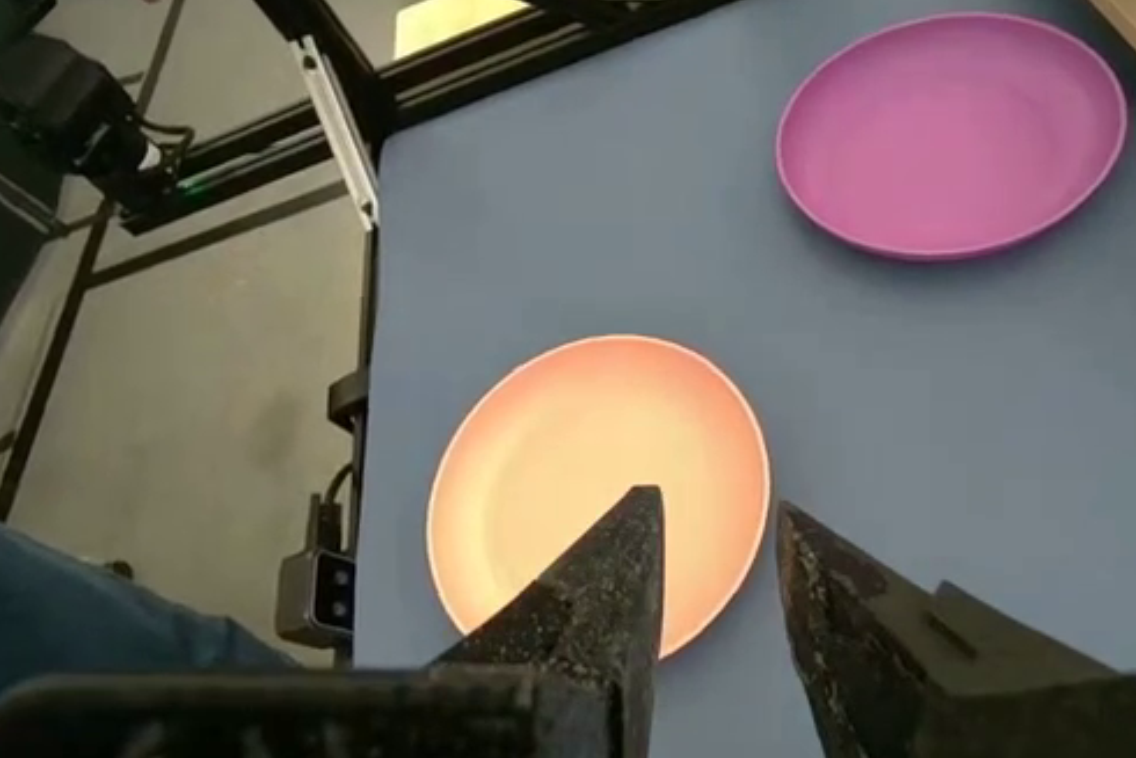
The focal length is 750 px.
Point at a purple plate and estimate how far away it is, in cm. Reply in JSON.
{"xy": [954, 126], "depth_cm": 46.4}
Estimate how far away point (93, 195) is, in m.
2.500
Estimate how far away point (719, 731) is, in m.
0.350
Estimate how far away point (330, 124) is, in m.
0.591
